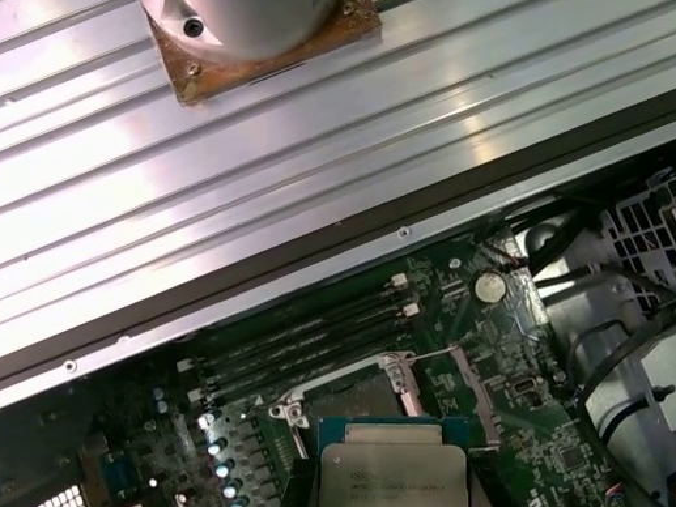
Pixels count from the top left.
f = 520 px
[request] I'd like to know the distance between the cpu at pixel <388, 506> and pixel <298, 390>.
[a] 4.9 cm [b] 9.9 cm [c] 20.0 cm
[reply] [c]
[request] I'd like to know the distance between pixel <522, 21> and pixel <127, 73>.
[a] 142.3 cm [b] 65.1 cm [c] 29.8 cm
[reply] [c]
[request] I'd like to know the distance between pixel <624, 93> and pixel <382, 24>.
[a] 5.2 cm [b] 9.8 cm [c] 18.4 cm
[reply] [c]
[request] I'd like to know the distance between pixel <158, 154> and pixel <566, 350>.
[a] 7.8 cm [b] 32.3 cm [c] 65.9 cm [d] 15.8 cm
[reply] [b]
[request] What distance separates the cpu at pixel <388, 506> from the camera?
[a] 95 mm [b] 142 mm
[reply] [b]
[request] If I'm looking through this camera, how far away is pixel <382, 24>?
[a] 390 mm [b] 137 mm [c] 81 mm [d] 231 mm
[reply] [a]
